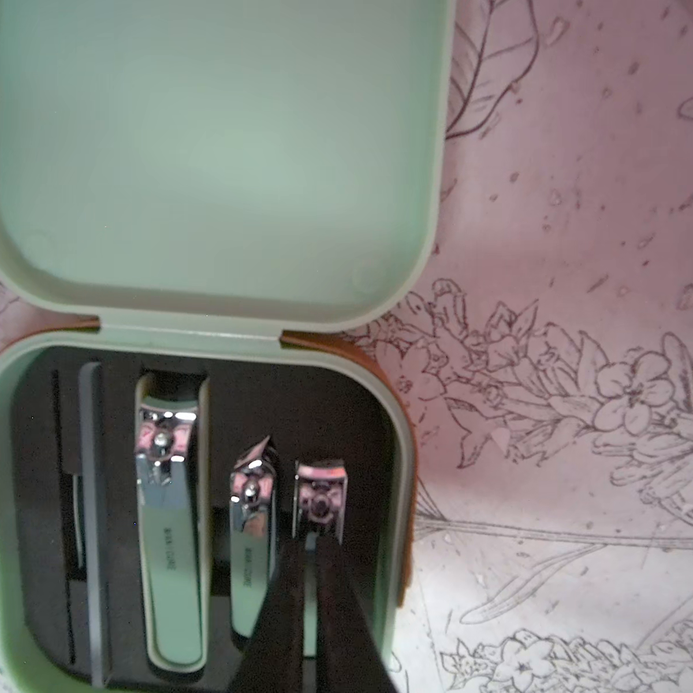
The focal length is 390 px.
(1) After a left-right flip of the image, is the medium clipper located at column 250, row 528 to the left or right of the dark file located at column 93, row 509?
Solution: left
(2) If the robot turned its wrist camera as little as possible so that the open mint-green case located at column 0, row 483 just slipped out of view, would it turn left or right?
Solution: right
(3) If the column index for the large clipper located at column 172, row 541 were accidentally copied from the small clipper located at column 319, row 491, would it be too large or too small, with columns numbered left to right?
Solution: too large
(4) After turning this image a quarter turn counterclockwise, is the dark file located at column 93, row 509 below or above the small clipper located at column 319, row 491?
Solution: below
